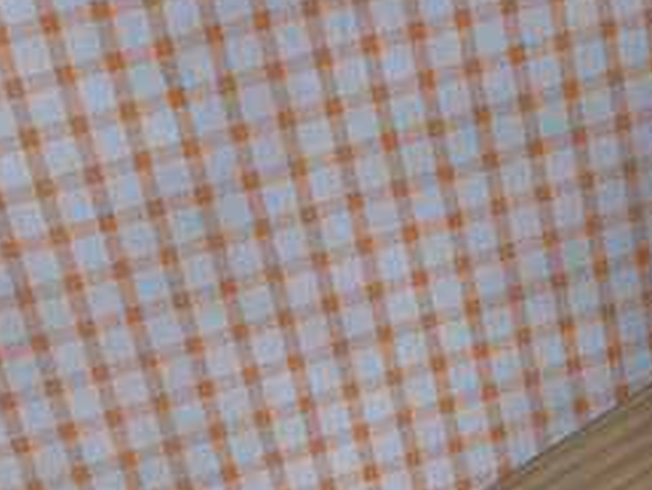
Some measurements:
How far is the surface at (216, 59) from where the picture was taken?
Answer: 16.8 cm
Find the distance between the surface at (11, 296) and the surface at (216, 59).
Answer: 5.4 cm
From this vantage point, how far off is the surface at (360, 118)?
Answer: 17.7 cm
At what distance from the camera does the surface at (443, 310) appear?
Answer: 18.9 cm
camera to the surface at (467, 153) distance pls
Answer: 18.4 cm
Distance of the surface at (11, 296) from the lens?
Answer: 16.7 cm
